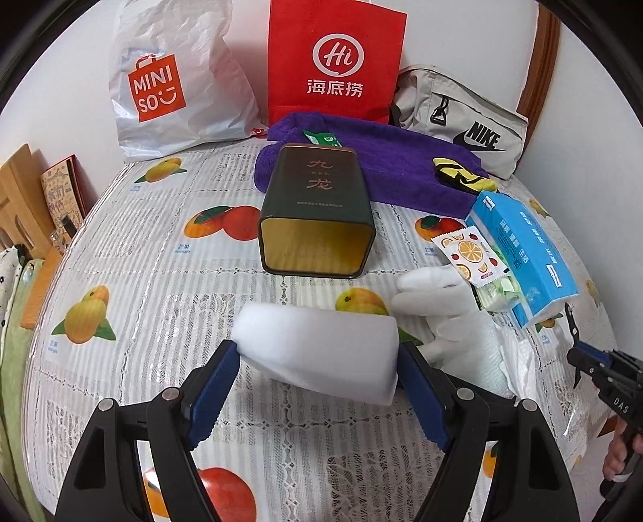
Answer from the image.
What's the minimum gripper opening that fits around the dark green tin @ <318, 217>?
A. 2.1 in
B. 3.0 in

B.

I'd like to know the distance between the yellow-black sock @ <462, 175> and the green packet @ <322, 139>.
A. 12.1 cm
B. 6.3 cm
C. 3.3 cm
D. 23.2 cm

D.

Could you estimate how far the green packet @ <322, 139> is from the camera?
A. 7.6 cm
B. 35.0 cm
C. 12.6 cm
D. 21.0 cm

B.

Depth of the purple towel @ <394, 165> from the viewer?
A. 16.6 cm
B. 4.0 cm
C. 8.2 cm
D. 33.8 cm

D.

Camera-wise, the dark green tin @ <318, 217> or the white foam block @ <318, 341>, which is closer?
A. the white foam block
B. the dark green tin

A.

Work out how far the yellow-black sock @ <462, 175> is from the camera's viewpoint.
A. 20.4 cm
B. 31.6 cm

B.

